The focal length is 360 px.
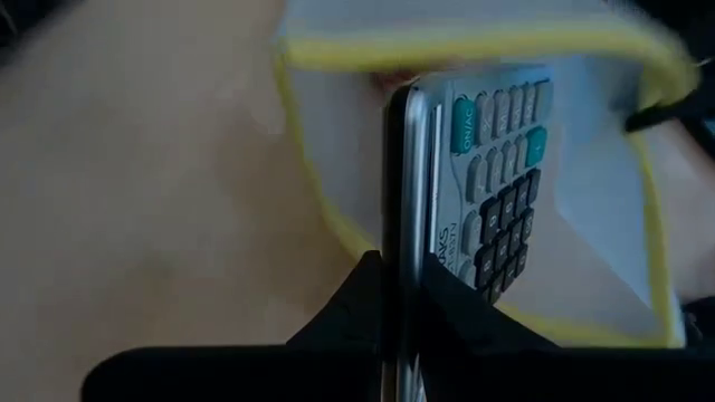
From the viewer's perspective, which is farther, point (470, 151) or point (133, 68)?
point (133, 68)

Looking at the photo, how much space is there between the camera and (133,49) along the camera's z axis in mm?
185

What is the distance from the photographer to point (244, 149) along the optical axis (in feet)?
0.662

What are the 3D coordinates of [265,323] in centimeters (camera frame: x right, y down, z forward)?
(-4.6, 6.0, 17.9)

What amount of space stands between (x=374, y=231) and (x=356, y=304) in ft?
0.522

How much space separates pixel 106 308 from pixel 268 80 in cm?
14.3

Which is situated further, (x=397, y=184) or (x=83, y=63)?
(x=83, y=63)

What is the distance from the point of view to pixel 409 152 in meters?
0.078

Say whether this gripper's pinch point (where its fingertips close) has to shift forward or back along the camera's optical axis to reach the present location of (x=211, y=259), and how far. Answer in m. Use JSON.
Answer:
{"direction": "forward", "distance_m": 0.064}

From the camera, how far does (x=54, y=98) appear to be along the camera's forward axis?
0.159 metres

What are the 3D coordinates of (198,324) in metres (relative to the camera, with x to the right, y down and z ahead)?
(-0.073, 0.055, 0.165)

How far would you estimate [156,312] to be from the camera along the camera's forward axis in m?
0.158

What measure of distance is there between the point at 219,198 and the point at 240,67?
7.8 cm

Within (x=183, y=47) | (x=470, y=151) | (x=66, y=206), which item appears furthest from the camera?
(x=183, y=47)

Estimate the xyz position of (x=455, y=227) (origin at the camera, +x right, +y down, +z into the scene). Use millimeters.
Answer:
(29, 7, 108)

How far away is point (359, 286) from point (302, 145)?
0.152 meters

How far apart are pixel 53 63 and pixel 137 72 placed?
34mm

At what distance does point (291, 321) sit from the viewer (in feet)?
0.609

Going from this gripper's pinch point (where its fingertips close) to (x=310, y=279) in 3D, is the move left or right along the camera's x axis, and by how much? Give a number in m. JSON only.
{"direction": "left", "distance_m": 0.037}

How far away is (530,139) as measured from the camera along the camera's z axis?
0.144 metres

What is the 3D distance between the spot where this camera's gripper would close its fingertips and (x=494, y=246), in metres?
0.046

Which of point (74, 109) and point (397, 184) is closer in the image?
point (397, 184)

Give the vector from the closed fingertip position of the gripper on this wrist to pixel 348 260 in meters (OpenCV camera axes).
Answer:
(-0.017, 0.016, 0.107)

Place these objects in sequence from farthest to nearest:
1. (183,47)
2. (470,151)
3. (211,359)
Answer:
(183,47) → (470,151) → (211,359)

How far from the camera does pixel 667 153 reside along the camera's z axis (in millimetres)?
437

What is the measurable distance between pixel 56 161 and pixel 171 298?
7.5 cm

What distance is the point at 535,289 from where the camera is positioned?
288 mm
